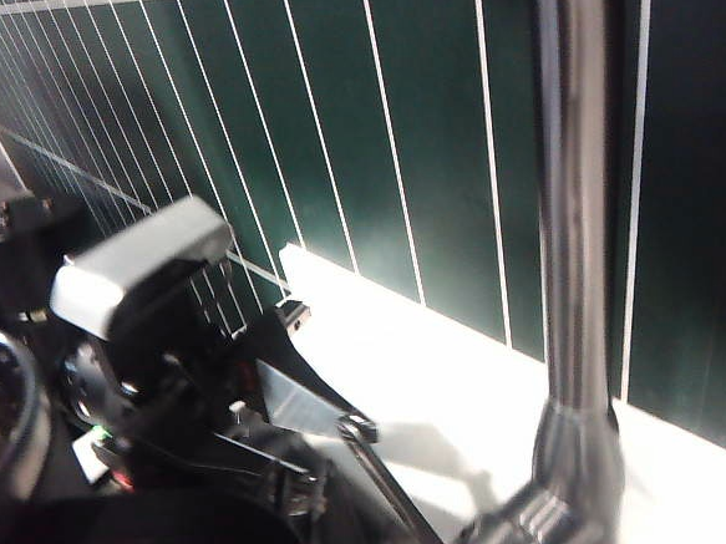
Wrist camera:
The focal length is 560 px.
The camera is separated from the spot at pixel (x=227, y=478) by 23.6cm.
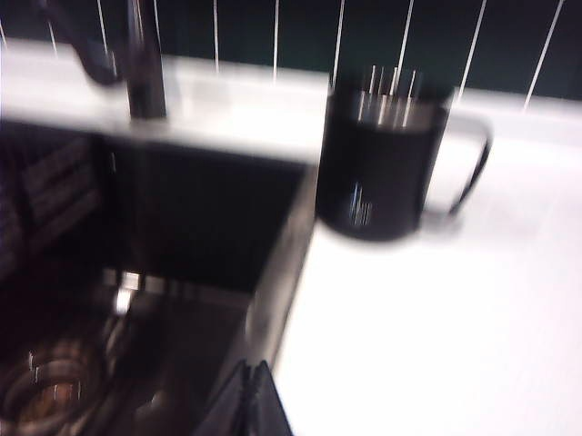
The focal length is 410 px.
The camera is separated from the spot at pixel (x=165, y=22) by 52.5cm.
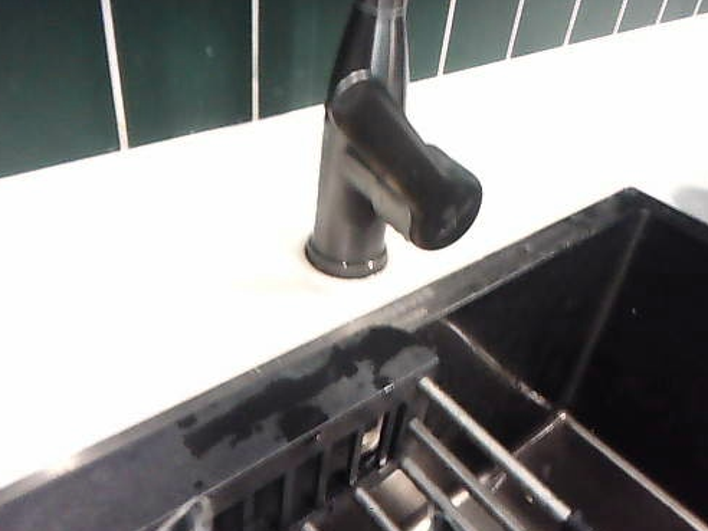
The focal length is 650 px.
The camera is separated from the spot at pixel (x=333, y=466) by 30.5cm.
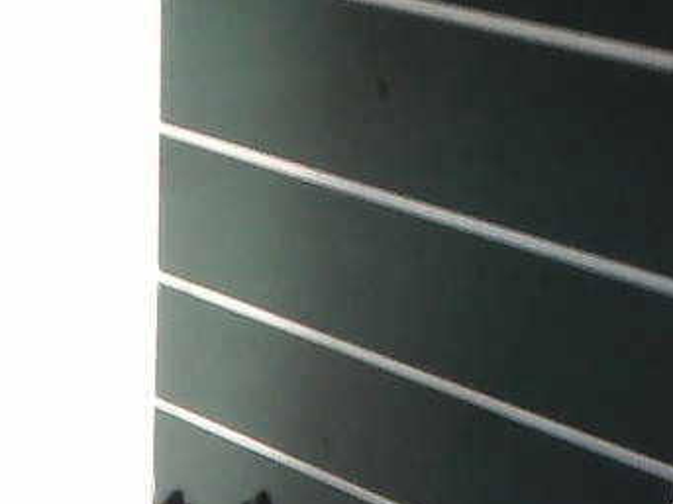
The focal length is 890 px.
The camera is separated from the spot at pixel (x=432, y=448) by 39.4cm.
